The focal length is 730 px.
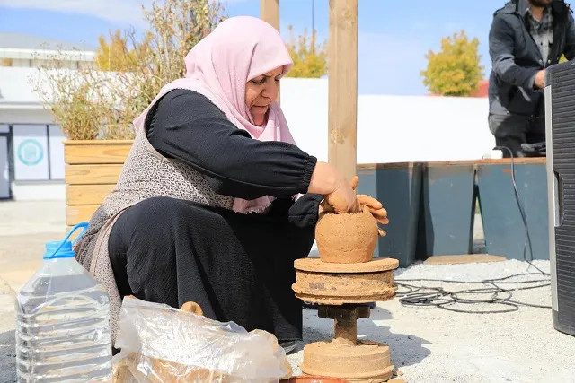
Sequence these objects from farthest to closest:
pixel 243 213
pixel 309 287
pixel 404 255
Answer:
pixel 404 255, pixel 243 213, pixel 309 287

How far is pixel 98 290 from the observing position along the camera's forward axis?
102 inches

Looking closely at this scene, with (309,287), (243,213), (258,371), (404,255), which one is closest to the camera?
(258,371)

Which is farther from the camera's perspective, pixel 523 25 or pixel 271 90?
pixel 523 25

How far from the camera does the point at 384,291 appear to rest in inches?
104

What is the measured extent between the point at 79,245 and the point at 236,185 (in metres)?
0.88

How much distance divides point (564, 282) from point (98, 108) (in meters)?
4.67

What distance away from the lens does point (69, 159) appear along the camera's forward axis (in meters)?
5.91

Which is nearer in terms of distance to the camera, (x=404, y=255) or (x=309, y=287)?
(x=309, y=287)

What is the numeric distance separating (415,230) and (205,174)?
3.88 m

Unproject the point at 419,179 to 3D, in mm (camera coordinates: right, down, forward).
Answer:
(1152, -102, 6391)

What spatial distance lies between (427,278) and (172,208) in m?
3.21

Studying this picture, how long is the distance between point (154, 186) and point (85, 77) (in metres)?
4.41

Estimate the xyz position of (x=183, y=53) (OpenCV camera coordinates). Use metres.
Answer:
(-0.93, -1.24, 6.52)

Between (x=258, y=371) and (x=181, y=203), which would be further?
(x=181, y=203)

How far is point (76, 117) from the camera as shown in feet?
21.3

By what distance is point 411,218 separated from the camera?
20.4 feet

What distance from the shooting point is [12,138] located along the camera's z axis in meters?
22.8

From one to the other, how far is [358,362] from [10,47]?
30.7m

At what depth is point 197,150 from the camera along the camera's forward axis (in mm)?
2730

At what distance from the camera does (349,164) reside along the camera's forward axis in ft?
15.7

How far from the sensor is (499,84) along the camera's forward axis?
22.1 ft

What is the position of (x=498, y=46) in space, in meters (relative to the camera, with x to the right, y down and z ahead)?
(1.87, -1.29, 6.48)
